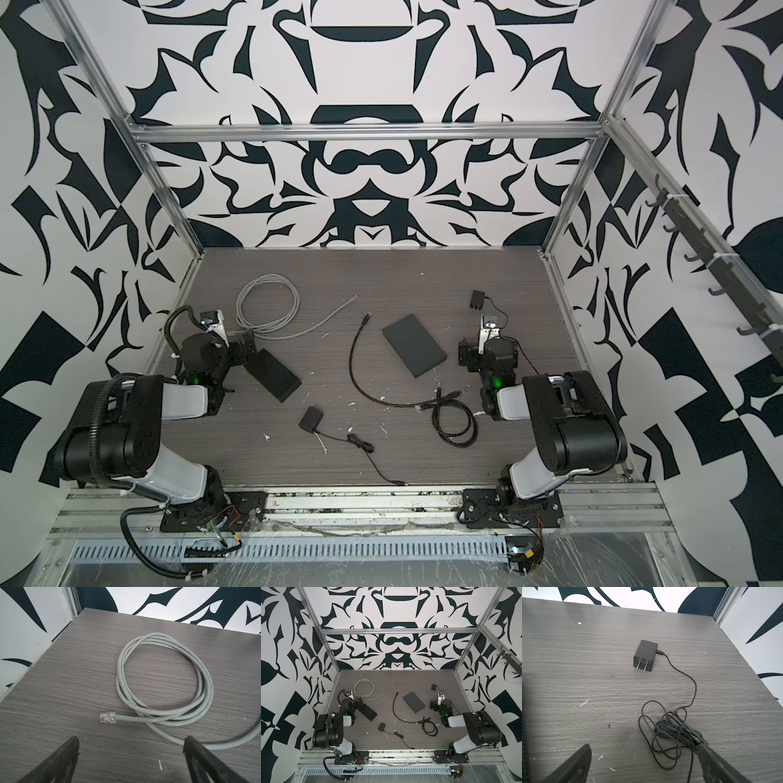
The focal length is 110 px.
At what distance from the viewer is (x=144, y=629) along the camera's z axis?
32.0cm

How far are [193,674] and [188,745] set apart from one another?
17.9 centimetres

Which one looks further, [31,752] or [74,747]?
[31,752]

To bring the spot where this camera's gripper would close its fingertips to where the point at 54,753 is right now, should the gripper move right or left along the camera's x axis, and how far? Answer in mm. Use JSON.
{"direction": "left", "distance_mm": 52}

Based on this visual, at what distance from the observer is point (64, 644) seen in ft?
0.834

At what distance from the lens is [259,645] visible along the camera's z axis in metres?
0.317

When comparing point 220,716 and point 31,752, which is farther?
point 220,716

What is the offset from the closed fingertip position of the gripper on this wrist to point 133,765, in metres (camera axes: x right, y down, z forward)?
(0.004, 0.045, 0.042)

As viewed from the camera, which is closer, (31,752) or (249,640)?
(31,752)

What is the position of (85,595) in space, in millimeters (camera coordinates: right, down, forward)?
(-157, -296, 372)

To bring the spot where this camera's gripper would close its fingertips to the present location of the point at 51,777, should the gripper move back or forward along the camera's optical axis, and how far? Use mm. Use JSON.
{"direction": "back", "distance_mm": 24}

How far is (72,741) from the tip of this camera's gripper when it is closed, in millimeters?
48

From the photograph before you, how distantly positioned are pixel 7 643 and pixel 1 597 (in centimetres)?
7.8

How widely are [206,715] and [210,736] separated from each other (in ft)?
0.097

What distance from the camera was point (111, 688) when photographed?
19.4 cm

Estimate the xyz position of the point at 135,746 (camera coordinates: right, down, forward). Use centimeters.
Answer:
(0.7, 7.7, 14.9)

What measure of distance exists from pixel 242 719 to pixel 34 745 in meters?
0.308

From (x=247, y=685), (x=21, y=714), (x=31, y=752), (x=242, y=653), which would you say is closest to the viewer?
(x=31, y=752)

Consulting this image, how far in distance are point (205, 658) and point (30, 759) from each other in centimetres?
35.6

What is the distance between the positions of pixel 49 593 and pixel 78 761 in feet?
1.319

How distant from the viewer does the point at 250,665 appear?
0.860 ft

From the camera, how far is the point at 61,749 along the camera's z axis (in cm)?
8.2

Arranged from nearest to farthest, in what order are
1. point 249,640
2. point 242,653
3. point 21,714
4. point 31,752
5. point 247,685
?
1. point 31,752
2. point 21,714
3. point 247,685
4. point 242,653
5. point 249,640

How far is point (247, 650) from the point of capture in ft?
0.980

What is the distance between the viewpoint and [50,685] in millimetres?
192

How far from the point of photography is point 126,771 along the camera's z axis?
0.441 feet

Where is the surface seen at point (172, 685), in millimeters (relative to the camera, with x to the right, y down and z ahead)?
(81, 0, 209)
